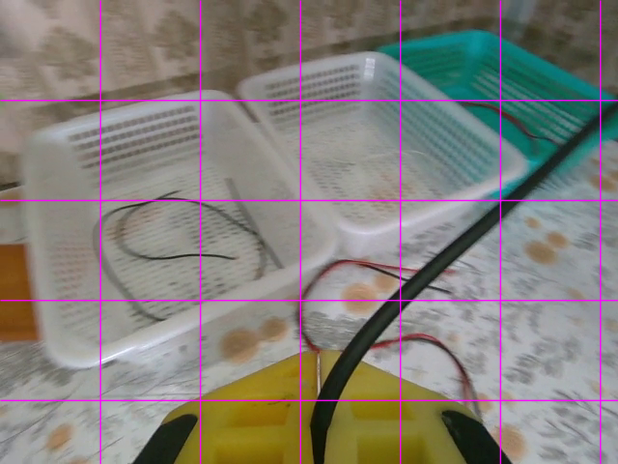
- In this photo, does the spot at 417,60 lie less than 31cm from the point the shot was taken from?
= no
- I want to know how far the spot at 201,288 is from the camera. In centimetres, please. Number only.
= 43.9
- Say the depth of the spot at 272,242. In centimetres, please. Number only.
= 47.7
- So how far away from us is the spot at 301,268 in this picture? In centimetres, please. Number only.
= 34.1
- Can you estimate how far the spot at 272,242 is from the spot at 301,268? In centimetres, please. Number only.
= 14.3
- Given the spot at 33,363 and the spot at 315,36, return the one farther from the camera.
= spot at 315,36
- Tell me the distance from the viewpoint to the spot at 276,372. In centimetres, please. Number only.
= 8.0
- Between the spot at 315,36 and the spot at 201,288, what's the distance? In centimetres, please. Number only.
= 46.5
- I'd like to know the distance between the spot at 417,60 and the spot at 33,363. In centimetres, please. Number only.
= 73.5
